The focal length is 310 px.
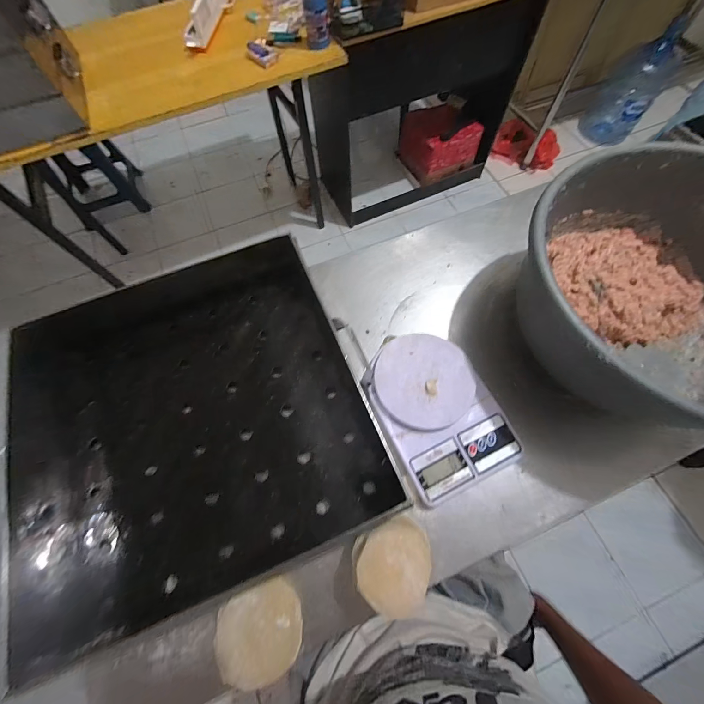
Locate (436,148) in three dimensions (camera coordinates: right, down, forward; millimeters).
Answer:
(401, -969, 1492)

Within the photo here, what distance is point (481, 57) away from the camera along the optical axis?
1192 mm

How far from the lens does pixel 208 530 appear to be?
38.9 cm

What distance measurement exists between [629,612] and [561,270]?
4.203 ft

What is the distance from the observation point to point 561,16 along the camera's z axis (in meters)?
1.502

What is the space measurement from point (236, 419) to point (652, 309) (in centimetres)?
61.8

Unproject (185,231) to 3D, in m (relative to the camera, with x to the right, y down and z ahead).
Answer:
(-0.927, -0.672, 1.743)

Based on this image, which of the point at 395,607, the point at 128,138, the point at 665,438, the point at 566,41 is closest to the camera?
the point at 395,607

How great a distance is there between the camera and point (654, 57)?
4.637 ft

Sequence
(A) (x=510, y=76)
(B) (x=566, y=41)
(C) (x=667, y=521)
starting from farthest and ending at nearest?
(B) (x=566, y=41)
(A) (x=510, y=76)
(C) (x=667, y=521)

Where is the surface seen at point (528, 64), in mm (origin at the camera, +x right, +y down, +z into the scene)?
(970, -1579, 1720)

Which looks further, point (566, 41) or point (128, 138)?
point (128, 138)

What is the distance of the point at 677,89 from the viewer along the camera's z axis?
179.7 centimetres

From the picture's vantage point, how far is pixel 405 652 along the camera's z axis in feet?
1.366

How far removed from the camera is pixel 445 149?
1.508 meters

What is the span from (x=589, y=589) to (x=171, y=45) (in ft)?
7.389

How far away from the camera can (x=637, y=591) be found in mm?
1042

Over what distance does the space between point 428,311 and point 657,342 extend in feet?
1.125

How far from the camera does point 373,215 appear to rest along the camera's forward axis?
5.290 feet

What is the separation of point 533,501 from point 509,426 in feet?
0.320

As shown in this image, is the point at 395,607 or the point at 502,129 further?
the point at 502,129

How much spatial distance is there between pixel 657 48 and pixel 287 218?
185.8 centimetres

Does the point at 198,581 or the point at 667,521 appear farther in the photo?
the point at 667,521
